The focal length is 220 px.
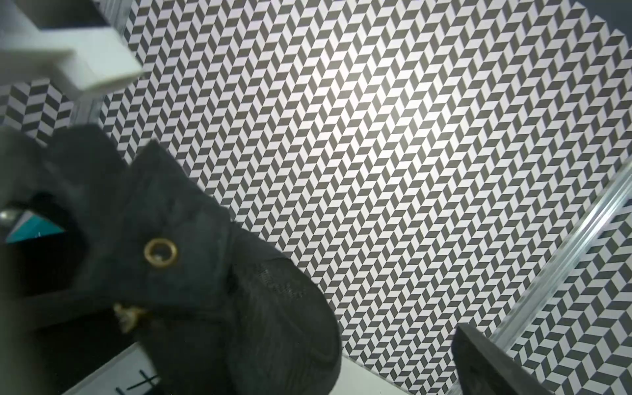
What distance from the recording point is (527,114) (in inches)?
18.51

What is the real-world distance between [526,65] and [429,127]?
0.21 meters

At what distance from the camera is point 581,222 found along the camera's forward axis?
0.49m

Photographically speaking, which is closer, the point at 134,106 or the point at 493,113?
the point at 493,113

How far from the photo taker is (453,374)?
1.932 ft

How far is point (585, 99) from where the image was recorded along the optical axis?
0.45 m

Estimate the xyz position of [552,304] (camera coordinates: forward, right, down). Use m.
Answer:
(0.509, 0.517, 0.215)

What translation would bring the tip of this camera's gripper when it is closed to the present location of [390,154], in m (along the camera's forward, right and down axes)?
(0.416, 0.143, -0.160)

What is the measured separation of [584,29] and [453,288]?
1.822ft

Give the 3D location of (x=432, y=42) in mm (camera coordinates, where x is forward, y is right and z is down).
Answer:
(459, 214, -316)

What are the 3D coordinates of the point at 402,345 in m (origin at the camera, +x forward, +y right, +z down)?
(0.590, 0.196, 0.349)

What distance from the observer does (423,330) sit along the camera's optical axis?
22.74 inches

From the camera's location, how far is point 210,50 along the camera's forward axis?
0.51 metres

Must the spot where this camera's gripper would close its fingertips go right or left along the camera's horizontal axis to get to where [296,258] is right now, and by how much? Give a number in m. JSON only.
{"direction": "left", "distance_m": 0.085}

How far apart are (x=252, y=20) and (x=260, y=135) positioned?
229mm

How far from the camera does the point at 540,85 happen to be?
45.4 cm

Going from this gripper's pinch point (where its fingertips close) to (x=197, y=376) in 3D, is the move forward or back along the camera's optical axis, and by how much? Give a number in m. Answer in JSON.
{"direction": "back", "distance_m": 0.030}

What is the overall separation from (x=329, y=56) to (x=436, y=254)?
1.634ft

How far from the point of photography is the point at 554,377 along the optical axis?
46.7 cm

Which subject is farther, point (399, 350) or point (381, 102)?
point (399, 350)

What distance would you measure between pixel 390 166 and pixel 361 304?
1.111 feet

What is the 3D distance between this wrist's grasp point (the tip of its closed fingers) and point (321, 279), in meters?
0.50

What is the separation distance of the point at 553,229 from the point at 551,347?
0.25 meters

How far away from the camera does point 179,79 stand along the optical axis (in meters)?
0.53
